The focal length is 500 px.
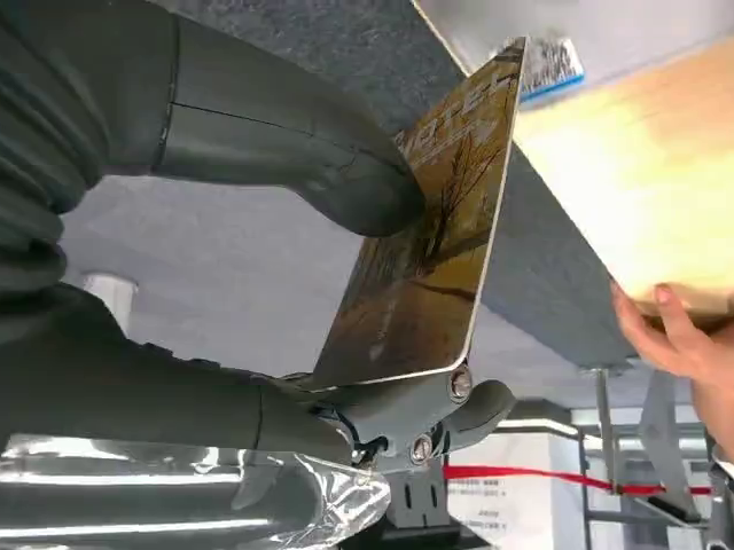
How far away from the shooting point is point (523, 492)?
4.960m

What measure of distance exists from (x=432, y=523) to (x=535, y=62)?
44.32 inches

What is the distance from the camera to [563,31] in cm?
13.2

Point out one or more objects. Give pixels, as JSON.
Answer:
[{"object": "card", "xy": [430, 228]}]

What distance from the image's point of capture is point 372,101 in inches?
50.42

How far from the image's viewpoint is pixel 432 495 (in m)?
1.121

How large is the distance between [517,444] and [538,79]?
559.3cm

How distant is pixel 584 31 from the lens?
0.429 feet

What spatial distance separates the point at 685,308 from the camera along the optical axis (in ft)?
1.276

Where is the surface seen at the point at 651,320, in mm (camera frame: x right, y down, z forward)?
(246, 39, 408)

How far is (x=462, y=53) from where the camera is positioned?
0.480 ft

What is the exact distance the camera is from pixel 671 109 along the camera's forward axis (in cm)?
19.5

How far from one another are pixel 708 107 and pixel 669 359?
0.883 ft

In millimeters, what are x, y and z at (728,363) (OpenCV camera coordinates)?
(294, 72, 378)
